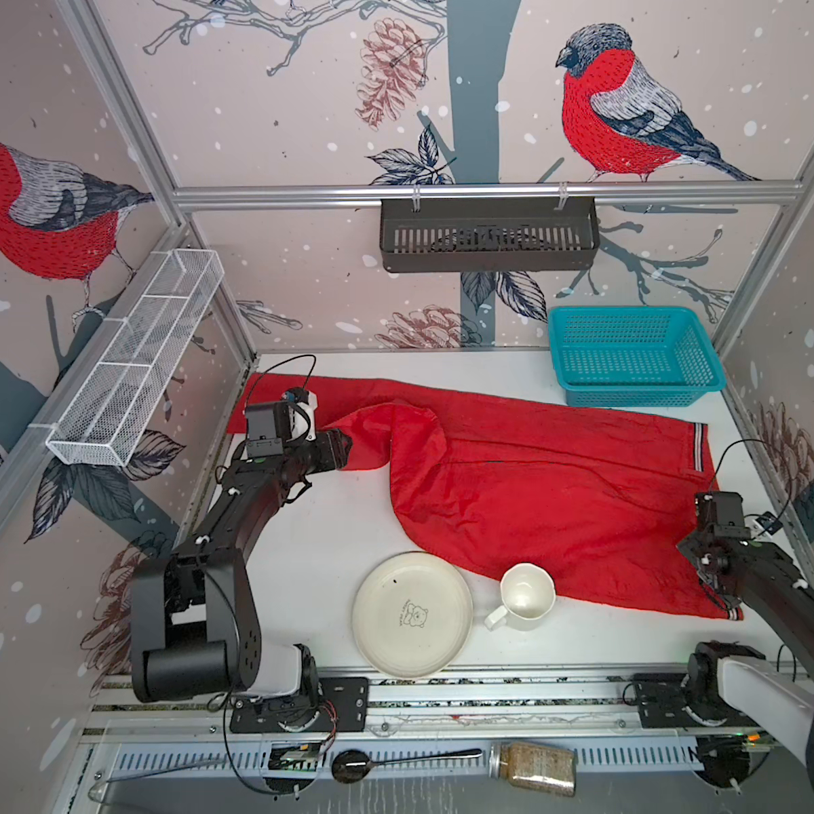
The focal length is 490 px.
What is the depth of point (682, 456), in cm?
102.5
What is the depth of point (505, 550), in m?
0.896
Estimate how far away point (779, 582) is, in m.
0.560
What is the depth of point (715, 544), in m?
0.670
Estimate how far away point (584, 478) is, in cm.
95.4
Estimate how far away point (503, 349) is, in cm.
129.7
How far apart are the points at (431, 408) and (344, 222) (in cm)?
43.8
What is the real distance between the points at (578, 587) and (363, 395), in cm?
61.7
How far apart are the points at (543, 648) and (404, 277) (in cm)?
81.0
